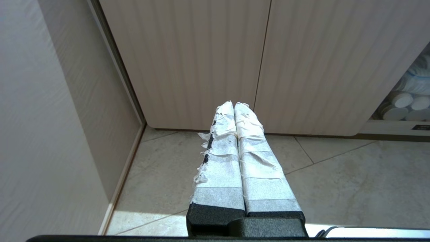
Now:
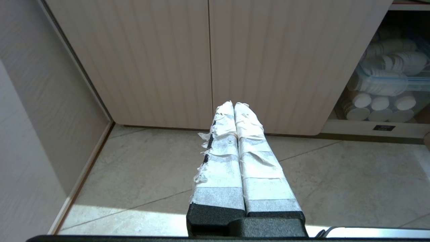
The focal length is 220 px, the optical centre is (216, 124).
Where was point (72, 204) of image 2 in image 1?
[114, 210]
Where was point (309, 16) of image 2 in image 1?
[371, 17]
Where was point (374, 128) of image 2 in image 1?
[413, 128]
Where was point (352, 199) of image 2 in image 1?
[397, 199]
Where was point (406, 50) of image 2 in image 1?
out of view
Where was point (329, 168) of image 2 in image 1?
[369, 168]
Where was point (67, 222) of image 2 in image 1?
[111, 229]
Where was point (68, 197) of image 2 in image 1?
[111, 203]
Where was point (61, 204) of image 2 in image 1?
[105, 211]
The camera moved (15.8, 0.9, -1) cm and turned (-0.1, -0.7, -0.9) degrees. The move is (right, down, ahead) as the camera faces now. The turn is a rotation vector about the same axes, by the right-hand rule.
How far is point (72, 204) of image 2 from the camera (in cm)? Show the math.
In image 1: (114, 210)
Lens distortion: small
Corrected for the turn = (114, 210) rotated by (0.1, 0.7, 0.9) degrees = (116, 207)
Disparity in x = 116 - 72 = 44 px
Pixels from centre = 116 - 216 = -100 px
Depth = (focal length · move right - pixels from centre · move ahead) / disparity = (220 · 15.8 - (-100) · (-1)) / 44 = (3476 - 100) / 44 = 3376 / 44 = 76.7 cm
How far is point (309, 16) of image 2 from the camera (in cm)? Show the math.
In image 1: (371, 17)
Lens distortion: small
Corrected for the turn = (371, 17) rotated by (0.1, 0.7, 0.9) degrees = (377, 18)
Disparity in x = 377 - 309 = 68 px
Pixels from centre = 377 - 216 = 161 px
Depth = (focal length · move right - pixels from centre · move ahead) / disparity = (220 · 15.8 - 161 · (-1)) / 68 = (3476 - (-161)) / 68 = 3637 / 68 = 53.5 cm
